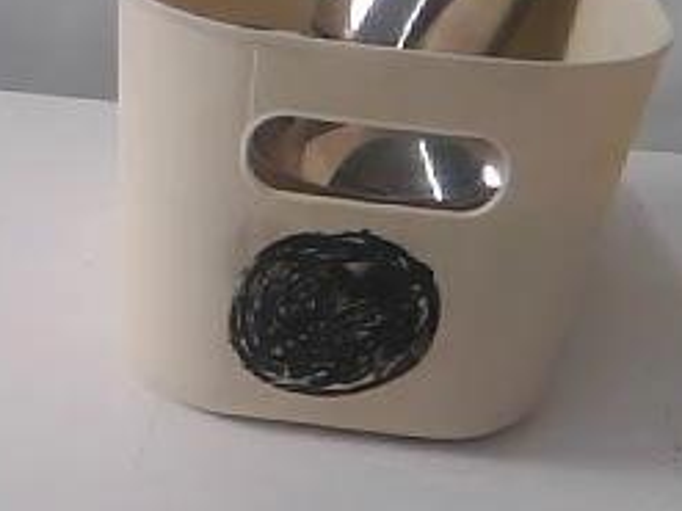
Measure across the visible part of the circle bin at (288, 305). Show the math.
Actual size ≈ 15.7 cm
Edge pixels: (119, 116), (618, 178)
Apparent size = √((618 − 119)² + (178 − 116)²) = 503 px
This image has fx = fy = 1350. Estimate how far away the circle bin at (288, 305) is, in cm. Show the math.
Distance = focal length × actual size ÷ apparent size = 1350 × 15.7 ÷ 503 = 42.1 cm
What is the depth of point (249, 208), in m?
0.419
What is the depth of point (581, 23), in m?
0.526
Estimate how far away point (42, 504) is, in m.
0.428
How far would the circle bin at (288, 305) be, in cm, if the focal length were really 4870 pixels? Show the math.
Distance = focal length × actual size ÷ apparent size = 4870 × 15.7 ÷ 503 = 152.0 cm
